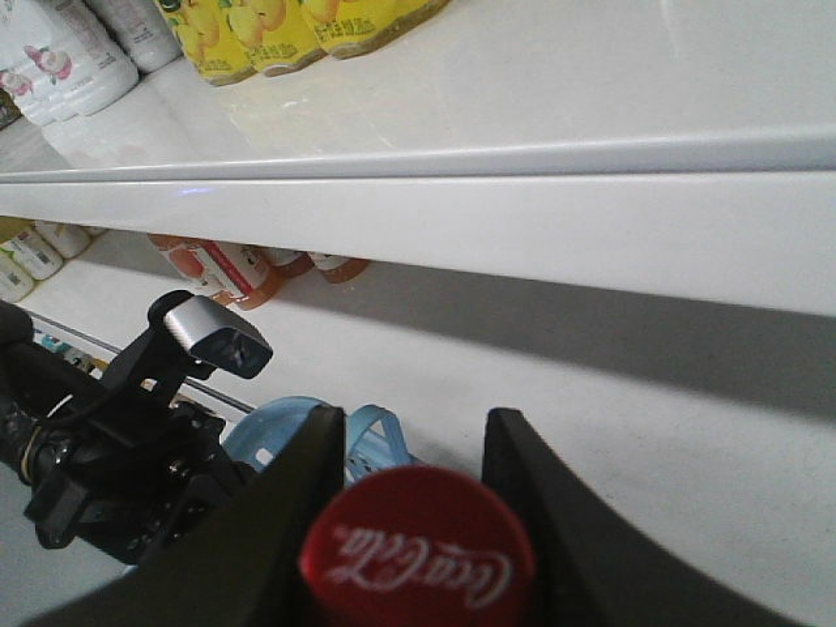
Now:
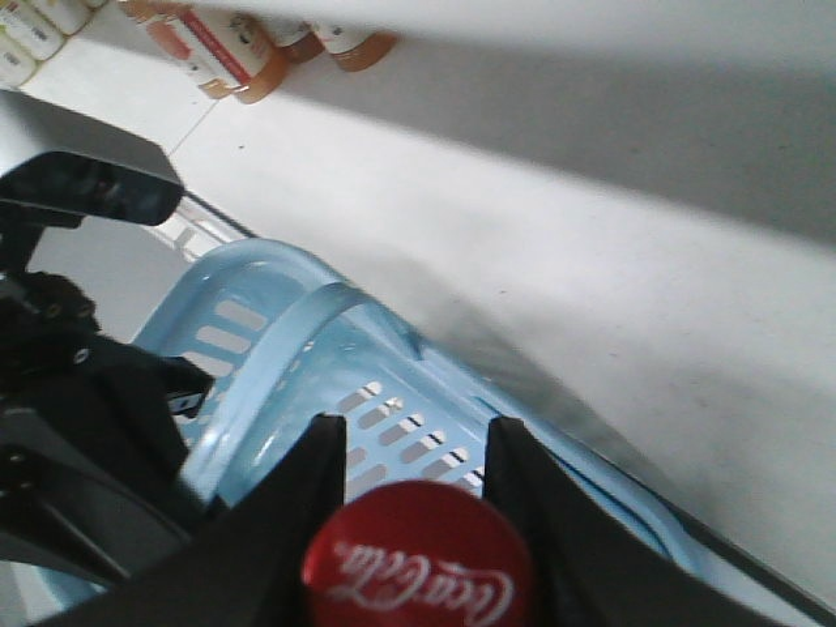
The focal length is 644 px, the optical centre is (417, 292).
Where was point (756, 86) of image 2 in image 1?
[624, 289]
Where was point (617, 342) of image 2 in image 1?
hidden
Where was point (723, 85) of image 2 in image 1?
[603, 289]
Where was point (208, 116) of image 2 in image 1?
hidden
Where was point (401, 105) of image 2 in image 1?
[376, 306]
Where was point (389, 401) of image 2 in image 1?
hidden
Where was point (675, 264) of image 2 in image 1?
[585, 405]
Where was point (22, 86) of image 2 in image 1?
[31, 301]
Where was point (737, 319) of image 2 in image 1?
[629, 438]
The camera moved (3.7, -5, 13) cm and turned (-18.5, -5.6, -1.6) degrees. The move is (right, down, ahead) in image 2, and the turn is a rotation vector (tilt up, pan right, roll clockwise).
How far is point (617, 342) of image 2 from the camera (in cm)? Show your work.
In image 1: hidden, so can't triangulate
Depth by eye ≈ 31.8 cm
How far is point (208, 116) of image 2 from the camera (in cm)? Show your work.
In image 1: hidden, so can't triangulate
Depth by eye ≈ 63.7 cm
